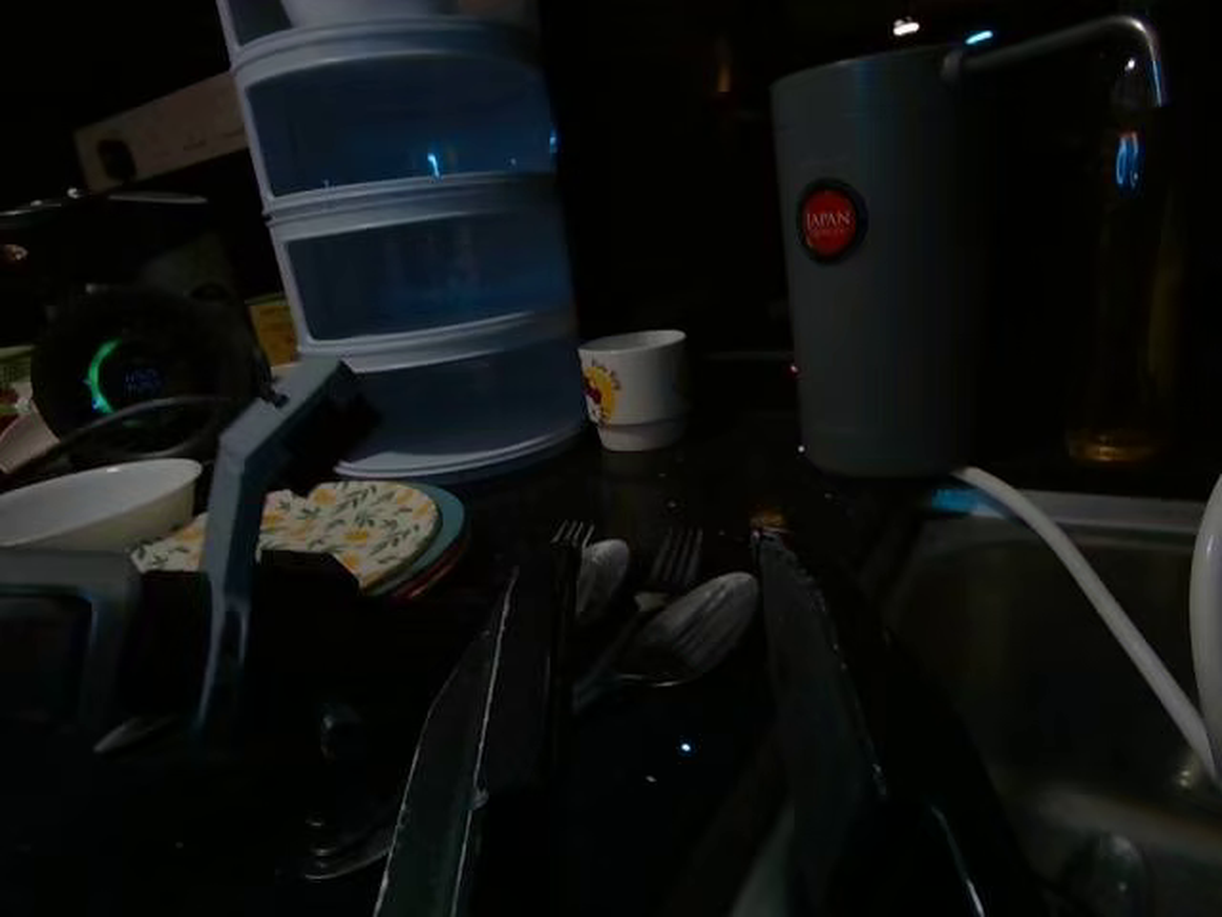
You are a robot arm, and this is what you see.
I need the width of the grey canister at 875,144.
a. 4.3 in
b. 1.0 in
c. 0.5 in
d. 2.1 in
a. 4.3 in
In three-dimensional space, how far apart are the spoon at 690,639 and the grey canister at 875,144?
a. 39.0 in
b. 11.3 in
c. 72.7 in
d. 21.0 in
b. 11.3 in
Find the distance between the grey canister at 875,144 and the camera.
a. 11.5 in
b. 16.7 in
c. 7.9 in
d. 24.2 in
b. 16.7 in
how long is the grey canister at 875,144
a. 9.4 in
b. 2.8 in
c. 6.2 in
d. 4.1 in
a. 9.4 in
